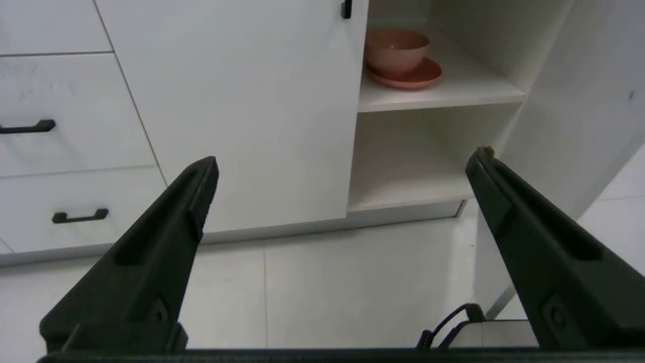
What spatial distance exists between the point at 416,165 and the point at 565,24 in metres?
0.449

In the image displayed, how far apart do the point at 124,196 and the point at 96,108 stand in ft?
0.646

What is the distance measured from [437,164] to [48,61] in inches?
34.30

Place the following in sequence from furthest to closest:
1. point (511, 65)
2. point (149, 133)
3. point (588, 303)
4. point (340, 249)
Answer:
point (340, 249) > point (511, 65) > point (149, 133) > point (588, 303)

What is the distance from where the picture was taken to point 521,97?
0.697 metres

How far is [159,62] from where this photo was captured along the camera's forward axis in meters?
0.512

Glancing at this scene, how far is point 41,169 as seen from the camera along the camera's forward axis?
61.1 cm

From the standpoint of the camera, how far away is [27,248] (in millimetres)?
736

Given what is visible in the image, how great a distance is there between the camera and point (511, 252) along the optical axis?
104 millimetres

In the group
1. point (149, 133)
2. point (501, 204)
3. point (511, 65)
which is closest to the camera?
point (501, 204)

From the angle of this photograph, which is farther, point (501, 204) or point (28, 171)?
point (28, 171)

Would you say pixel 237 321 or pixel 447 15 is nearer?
pixel 237 321

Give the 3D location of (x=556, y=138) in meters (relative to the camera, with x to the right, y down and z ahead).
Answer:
(0.459, -0.093, 0.642)

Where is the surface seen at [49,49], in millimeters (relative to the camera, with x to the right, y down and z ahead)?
(-398, -200, 484)

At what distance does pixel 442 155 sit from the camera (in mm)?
965

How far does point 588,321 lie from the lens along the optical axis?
7.2 cm

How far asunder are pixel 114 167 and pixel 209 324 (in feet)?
1.246

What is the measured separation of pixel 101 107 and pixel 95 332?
1.977 ft

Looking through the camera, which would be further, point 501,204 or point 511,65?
point 511,65

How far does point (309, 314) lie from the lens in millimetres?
744

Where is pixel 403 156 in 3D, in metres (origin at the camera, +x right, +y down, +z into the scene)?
(0.237, -0.086, 0.959)

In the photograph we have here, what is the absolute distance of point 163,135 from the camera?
593 millimetres

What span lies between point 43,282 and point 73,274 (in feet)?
0.209
